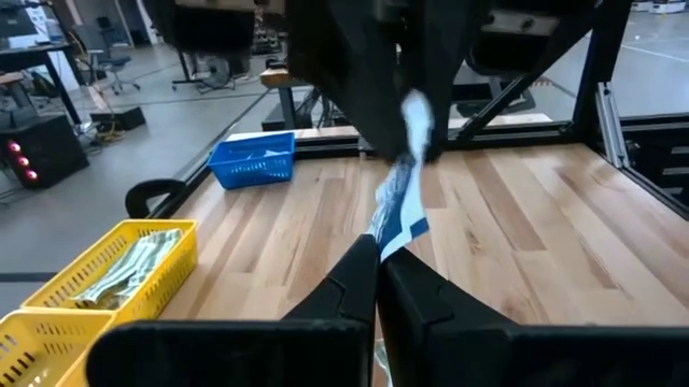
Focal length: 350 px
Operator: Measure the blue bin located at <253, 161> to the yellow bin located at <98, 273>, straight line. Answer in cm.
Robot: 28.5
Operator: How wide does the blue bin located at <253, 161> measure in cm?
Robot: 14.3
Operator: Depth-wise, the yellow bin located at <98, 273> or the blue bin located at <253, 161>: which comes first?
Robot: yellow bin
